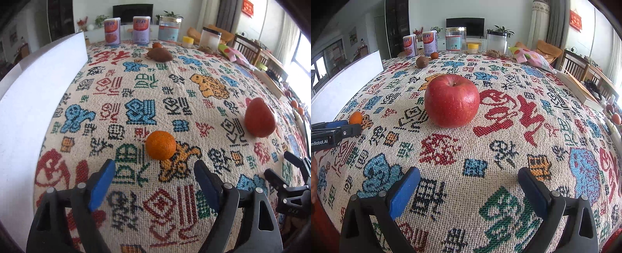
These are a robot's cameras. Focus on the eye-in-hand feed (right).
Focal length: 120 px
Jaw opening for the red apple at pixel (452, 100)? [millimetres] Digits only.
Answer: 62
